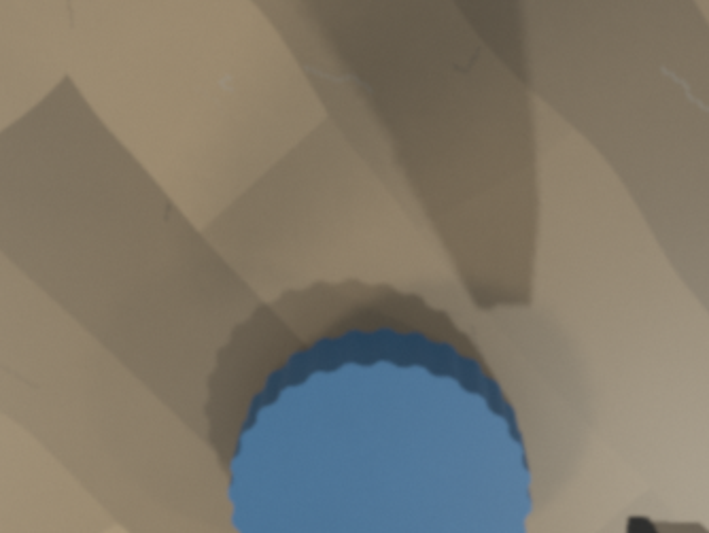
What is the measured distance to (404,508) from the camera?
15.7cm

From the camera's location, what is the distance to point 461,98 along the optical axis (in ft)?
0.49

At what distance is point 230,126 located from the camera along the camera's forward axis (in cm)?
15.2

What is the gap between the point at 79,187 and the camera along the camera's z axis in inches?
6.12

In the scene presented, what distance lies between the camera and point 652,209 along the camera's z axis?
15.3cm

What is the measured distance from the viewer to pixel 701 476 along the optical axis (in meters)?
0.17

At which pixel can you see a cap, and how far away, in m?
(381, 478), 0.155 m

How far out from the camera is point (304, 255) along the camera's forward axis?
157mm

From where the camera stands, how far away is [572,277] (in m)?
0.16
